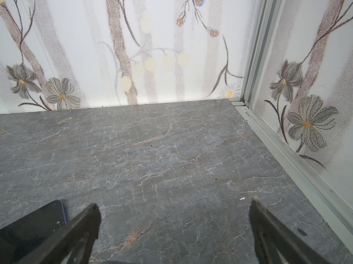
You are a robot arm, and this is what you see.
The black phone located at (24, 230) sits 22.3 centimeters from the gripper's fingertips.
